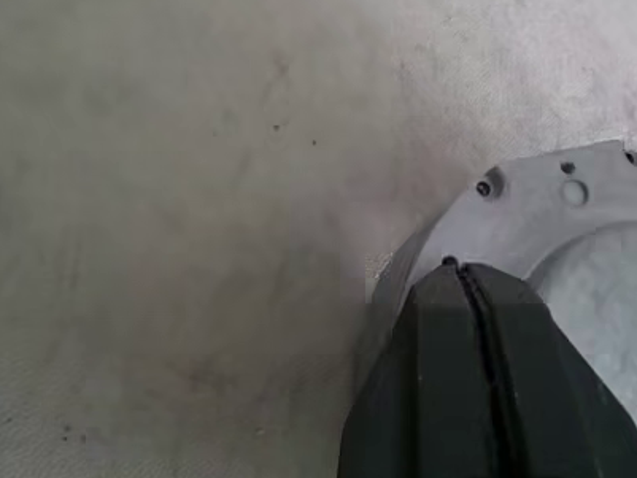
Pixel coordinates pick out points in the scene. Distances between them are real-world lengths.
the spot at 613,312 to the spot at 183,83 straight line = 9.5 cm.
depth to the spot at 613,312 = 11.2 cm.
the spot at 340,326 range from camera = 12.8 cm.
